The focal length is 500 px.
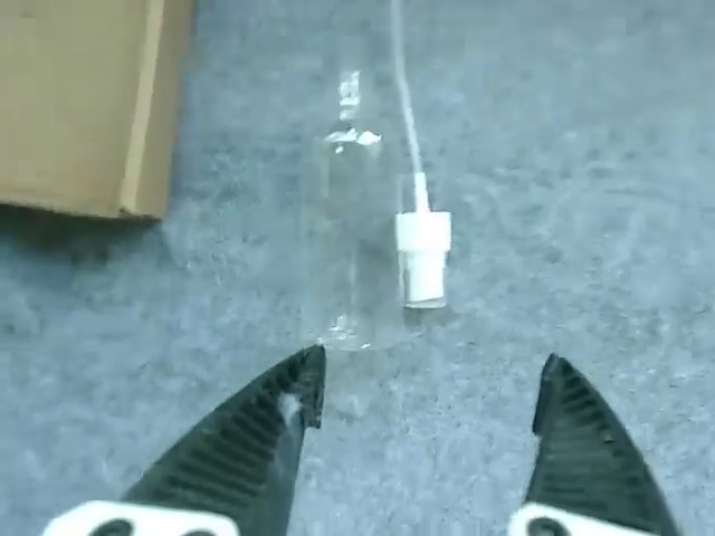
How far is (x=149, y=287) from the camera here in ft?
0.719

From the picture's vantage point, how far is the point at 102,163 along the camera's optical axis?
21.4 cm

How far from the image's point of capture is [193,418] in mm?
223

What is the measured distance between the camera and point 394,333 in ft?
0.752

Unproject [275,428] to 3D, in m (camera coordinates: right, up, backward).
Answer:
(-0.018, -0.031, -0.098)

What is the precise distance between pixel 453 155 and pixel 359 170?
0.044m

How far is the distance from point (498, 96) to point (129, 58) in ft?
0.539

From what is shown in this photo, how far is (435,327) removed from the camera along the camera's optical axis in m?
0.231

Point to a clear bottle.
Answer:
(345, 200)

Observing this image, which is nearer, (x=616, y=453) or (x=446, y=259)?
(x=616, y=453)

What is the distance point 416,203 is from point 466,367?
0.260ft

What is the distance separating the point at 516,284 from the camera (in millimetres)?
234

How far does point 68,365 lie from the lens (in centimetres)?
21.7

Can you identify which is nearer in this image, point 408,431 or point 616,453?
point 616,453

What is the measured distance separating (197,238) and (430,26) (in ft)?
0.469

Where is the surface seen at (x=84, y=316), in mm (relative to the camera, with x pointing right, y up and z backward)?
(-123, -21, -217)

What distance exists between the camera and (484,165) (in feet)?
0.763
